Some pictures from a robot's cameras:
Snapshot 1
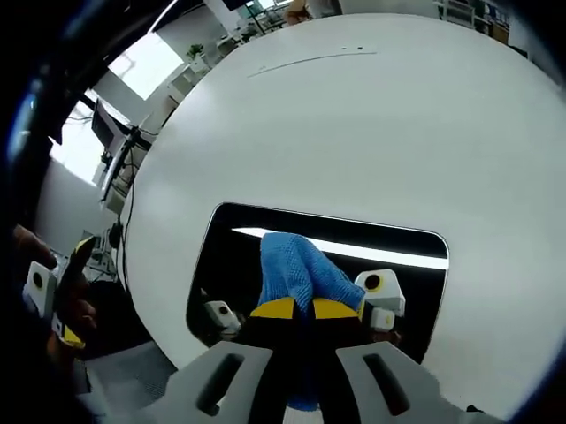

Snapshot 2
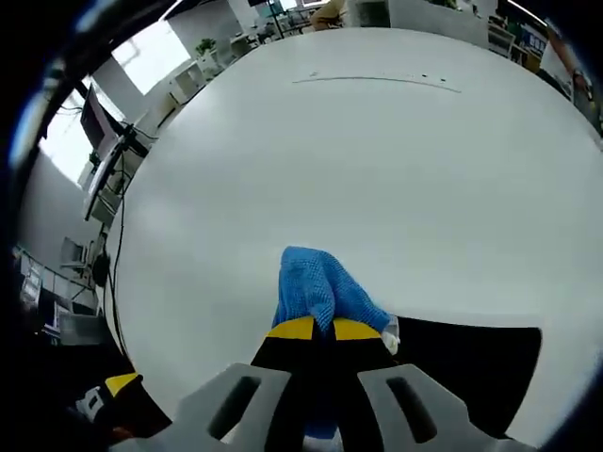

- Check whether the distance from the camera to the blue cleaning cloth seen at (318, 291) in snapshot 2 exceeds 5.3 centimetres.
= yes
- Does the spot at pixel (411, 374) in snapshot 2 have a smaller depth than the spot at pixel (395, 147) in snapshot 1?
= yes
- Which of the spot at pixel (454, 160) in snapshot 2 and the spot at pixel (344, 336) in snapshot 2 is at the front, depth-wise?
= spot at pixel (344, 336) in snapshot 2
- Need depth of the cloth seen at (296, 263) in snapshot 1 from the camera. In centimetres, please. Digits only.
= 11.5
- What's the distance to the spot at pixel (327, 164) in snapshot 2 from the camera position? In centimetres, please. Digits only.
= 18.6
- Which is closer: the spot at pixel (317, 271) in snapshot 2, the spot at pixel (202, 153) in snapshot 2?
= spot at pixel (317, 271) in snapshot 2
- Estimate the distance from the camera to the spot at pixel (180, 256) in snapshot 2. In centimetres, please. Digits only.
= 19.2
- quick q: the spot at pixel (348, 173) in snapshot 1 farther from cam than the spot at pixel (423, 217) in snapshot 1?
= yes
